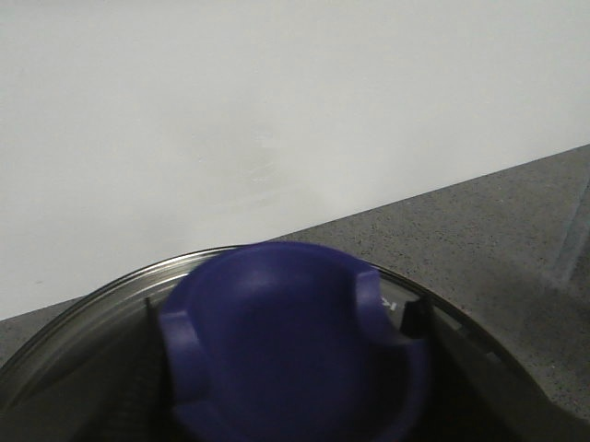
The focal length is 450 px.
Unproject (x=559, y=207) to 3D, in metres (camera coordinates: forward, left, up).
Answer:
(0.508, -0.292, -0.005)

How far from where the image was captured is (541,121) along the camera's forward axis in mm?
556

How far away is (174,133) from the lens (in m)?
0.35

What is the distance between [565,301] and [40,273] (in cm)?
43.5

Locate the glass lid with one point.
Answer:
(84, 313)

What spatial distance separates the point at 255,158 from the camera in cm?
39.2

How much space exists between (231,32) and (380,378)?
28.5 centimetres

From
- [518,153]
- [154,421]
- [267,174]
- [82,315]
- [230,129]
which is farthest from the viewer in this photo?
[518,153]

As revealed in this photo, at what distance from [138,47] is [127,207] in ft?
0.41

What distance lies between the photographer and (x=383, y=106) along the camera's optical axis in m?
0.42

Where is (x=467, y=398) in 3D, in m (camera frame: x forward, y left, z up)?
(0.090, -0.034, -0.038)

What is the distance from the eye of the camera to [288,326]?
111 millimetres

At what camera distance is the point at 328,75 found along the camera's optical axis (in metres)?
0.38

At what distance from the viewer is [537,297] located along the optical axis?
15.83 inches

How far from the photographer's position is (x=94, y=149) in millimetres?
324

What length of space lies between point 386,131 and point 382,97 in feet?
0.13

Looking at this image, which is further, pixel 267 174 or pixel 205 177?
pixel 267 174

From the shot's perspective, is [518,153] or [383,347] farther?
[518,153]
